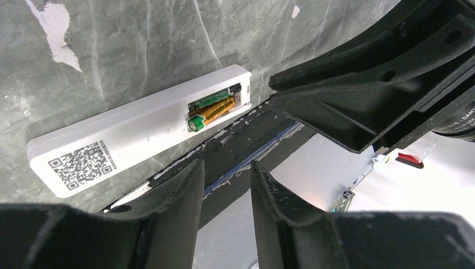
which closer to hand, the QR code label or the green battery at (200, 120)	the green battery
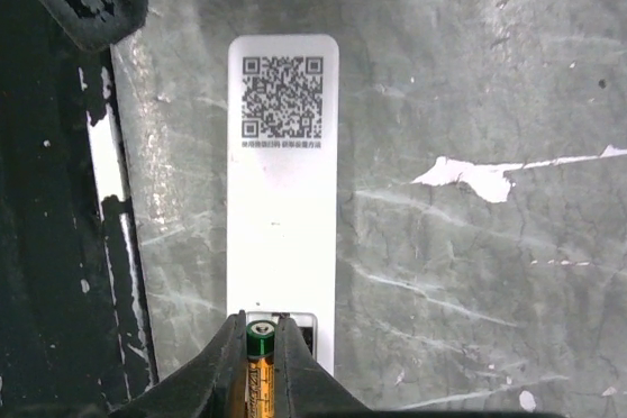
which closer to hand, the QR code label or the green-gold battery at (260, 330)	the green-gold battery
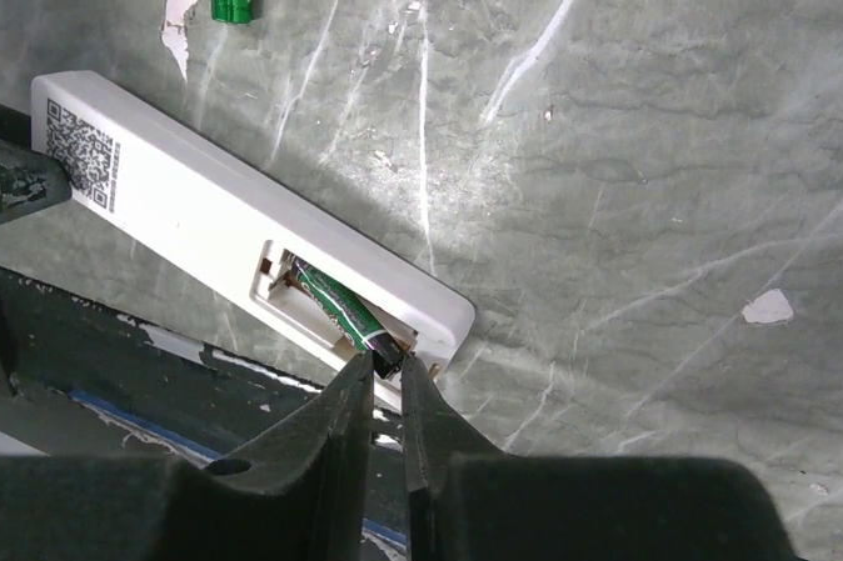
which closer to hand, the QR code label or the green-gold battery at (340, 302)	the green-gold battery
